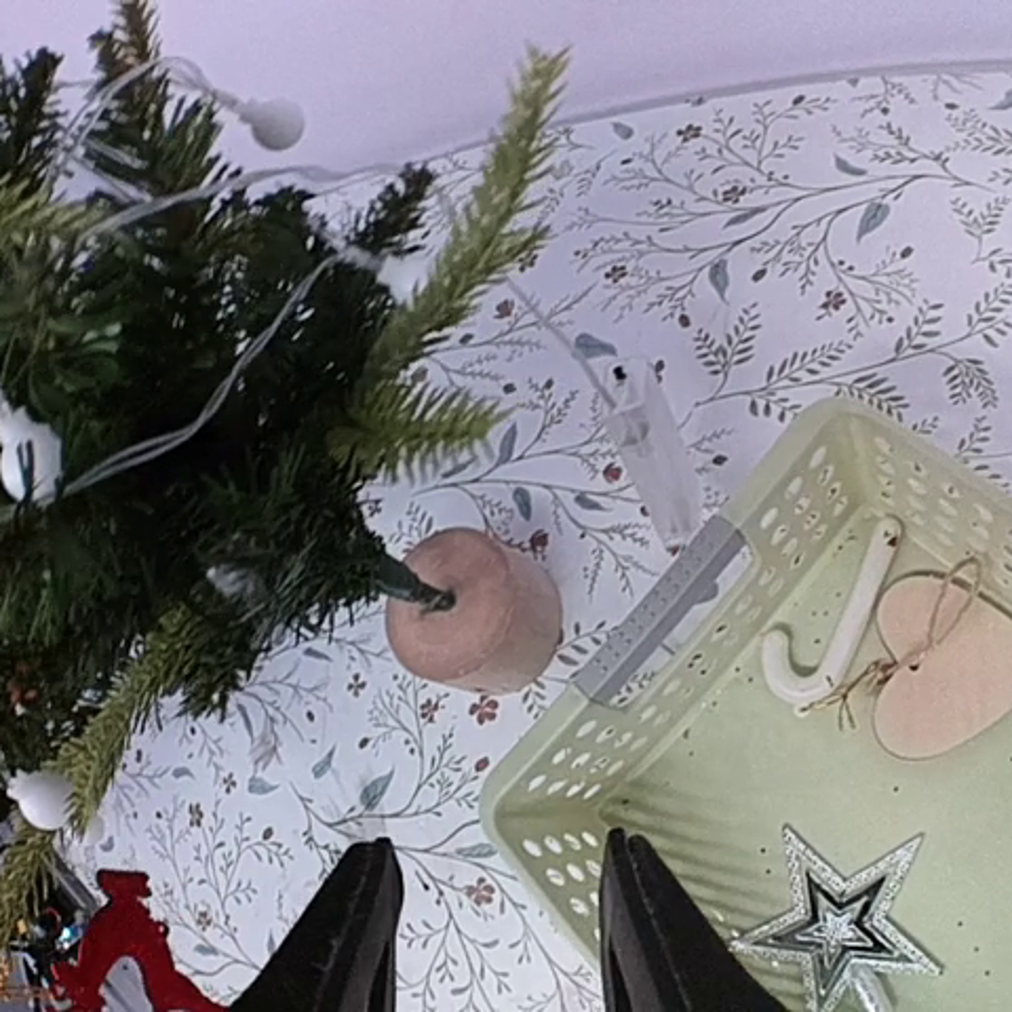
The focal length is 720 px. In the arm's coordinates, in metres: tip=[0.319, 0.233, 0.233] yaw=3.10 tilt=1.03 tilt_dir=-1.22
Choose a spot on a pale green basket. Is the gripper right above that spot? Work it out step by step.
Pale green basket: at (667, 743)
Spot straight below the gripper: (781, 829)
Offset right in the image ~ -0.048 m
Offset up in the image ~ 0.045 m
Image right, in the arm's axes = (cos(yaw), sin(yaw)) = (cos(3.10), sin(3.10)) = (-0.999, 0.042)
Image up, in the arm's axes = (-sin(yaw), cos(yaw)) = (-0.042, -0.999)
Move = offset right * image right + offset up * image up = -0.048 * (-0.999, 0.042) + 0.045 * (-0.042, -0.999) = (0.046, -0.047) m
New position = tip + move = (0.319, 0.233) + (0.046, -0.047) = (0.365, 0.186) m
Length of the move = sqrt(0.046**2 + (-0.047)**2) = 0.066 m
Lined up (within 0.02 m)? 0.066 >= 0.02, so no
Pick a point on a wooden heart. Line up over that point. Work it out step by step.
Wooden heart: at (991, 663)
Spot straight below the gripper: (781, 829)
Offset right in the image ~ 0.098 m
Offset up in the image ~ 0.049 m
Image right, in the arm's axes = (cos(yaw), sin(yaw)) = (cos(3.10), sin(3.10)) = (-0.999, 0.042)
Image up, in the arm's axes = (-sin(yaw), cos(yaw)) = (-0.042, -0.999)
Move = offset right * image right + offset up * image up = 0.098 * (-0.999, 0.042) + 0.049 * (-0.042, -0.999) = (-0.100, -0.045) m
New position = tip + move = (0.319, 0.233) + (-0.100, -0.045) = (0.219, 0.188) m
Length of the move = sqrt((-0.100)**2 + (-0.045)**2) = 0.110 m
Lined up to begin with (within 0.02 m)? 0.110 >= 0.02, so no
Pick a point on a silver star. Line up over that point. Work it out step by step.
Silver star: at (835, 932)
Spot straight below the gripper: (781, 829)
Offset right in the image ~ 0.020 m
Offset up in the image ~ -0.047 m
Image right, in the arm's axes = (cos(yaw), sin(yaw)) = (cos(3.10), sin(3.10)) = (-0.999, 0.042)
Image up, in the arm's axes = (-sin(yaw), cos(yaw)) = (-0.042, -0.999)
Move = offset right * image right + offset up * image up = 0.020 * (-0.999, 0.042) + (-0.047) * (-0.042, -0.999) = (-0.018, 0.048) m
New position = tip + move = (0.319, 0.233) + (-0.018, 0.048) = (0.301, 0.281) m
Length of the move = sqrt((-0.018)**2 + 0.048**2) = 0.051 m
Lined up to begin with (within 0.02 m)? 0.051 >= 0.02, so no
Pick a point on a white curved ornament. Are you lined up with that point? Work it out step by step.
White curved ornament: at (800, 690)
Spot straight below the gripper: (781, 829)
Offset right in the image ~ 0.016 m
Offset up in the image ~ 0.057 m
Image right, in the arm's axes = (cos(yaw), sin(yaw)) = (cos(3.10), sin(3.10)) = (-0.999, 0.042)
Image up, in the arm's axes = (-sin(yaw), cos(yaw)) = (-0.042, -0.999)
Move = offset right * image right + offset up * image up = 0.016 * (-0.999, 0.042) + 0.057 * (-0.042, -0.999) = (-0.018, -0.056) m
New position = tip + move = (0.319, 0.233) + (-0.018, -0.056) = (0.301, 0.177) m
Length of the move = sqrt((-0.018)**2 + (-0.056)**2) = 0.059 m
Lined up (within 0.02 m)? 0.059 >= 0.02, so no
